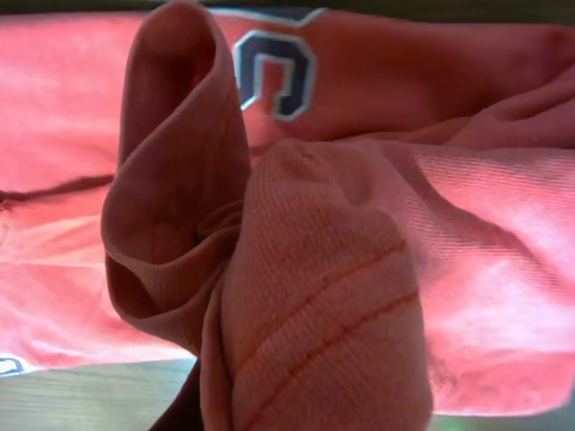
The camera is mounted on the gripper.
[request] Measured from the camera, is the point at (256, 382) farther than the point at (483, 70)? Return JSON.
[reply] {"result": false}
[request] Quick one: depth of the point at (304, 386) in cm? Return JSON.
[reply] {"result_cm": 6.2}
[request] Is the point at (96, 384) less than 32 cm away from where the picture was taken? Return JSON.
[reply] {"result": true}
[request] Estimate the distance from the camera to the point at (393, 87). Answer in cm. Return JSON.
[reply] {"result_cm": 15.0}
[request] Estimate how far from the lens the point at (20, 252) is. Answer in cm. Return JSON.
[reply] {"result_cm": 17.0}
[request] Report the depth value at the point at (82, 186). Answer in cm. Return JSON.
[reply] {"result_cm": 16.0}
